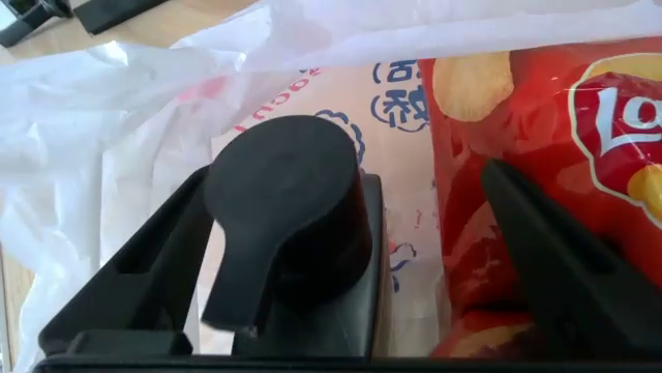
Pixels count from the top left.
Looking through the camera, the point at (32, 41) is about sixty-one centimetres away.
The distance from the camera to the point at (60, 291) is twenty-two centimetres.
The actual distance between the point at (420, 279) and the point at (46, 296) is close to twenty-four centimetres.
The point at (46, 296) has a depth from the camera of twenty-two centimetres.
The segment joining the point at (60, 291) and the point at (32, 41) has a length of sixty-three centimetres.
The z-distance from the camera to the point at (44, 293) is twenty-two centimetres.
In camera coordinates, the point at (420, 279) has a depth of seventeen centimetres.
